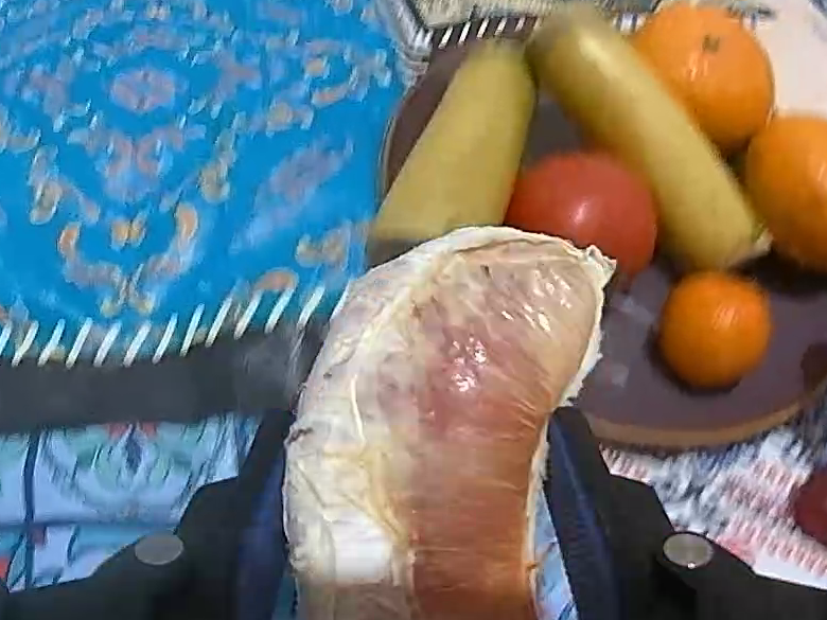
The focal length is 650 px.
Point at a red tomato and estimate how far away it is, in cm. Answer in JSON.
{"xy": [581, 196], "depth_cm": 19.2}
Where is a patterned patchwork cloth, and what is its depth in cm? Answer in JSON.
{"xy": [10, 297], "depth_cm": 19.1}
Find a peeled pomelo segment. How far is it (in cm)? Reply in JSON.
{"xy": [452, 354], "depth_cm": 11.1}
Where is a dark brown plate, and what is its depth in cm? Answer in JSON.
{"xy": [634, 402], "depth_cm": 19.4}
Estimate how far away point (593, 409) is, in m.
0.19
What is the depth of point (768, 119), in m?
0.24
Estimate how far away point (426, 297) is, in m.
0.11
